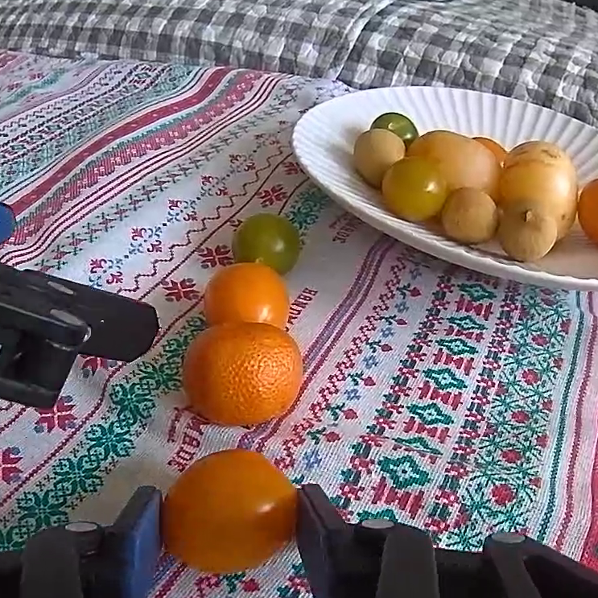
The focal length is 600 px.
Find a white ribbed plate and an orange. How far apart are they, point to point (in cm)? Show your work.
White ribbed plate: pixel (323, 135), depth ≈ 28.7 cm
Orange: pixel (243, 371), depth ≈ 17.8 cm
Difference across the image ≈ 12.5 cm
Depth difference = 28.7 - 17.8 = 10.9 cm
Straight-line distance = √(difference across the image² + depth difference²) = √(12.5² + 10.9²) = 16.6 cm
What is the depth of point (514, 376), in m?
0.208
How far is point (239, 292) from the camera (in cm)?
21.5
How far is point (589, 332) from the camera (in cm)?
21.4
